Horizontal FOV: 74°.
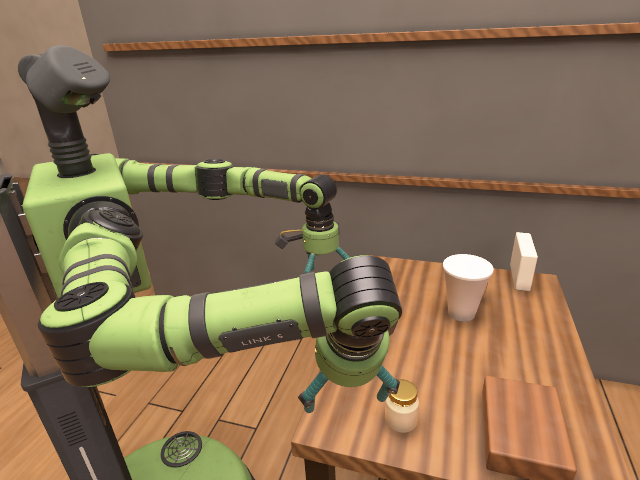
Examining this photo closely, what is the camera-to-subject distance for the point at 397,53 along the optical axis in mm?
1589

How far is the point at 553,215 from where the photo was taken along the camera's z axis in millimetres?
1688

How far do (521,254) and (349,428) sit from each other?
0.830m

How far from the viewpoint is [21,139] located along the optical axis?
491.7cm

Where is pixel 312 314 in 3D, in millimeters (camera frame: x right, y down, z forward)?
(-7, 67, 381)

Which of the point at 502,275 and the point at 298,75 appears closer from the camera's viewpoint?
the point at 502,275

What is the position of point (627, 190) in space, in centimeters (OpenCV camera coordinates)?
(112.5, -18.1, 154.4)

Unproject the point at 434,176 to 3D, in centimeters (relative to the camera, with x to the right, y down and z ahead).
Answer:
(47.6, -26.4, 175.6)

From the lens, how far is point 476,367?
1.145 m

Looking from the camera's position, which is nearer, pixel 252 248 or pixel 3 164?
pixel 252 248

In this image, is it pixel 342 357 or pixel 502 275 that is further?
pixel 502 275

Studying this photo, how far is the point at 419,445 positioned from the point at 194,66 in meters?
1.699

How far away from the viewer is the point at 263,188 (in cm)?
97.6

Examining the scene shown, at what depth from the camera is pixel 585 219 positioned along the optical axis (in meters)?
1.660

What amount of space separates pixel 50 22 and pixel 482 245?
4594mm

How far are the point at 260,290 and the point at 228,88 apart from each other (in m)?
1.647

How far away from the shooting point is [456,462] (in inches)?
35.50

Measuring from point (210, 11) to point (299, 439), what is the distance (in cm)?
162.8

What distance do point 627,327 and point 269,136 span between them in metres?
1.757

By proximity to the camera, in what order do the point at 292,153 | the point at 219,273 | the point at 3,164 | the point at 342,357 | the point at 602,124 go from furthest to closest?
the point at 3,164 → the point at 219,273 → the point at 292,153 → the point at 602,124 → the point at 342,357

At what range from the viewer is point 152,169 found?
101.1 cm

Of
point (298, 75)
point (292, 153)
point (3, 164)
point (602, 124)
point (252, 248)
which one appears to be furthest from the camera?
point (3, 164)

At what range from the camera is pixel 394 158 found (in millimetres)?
1770
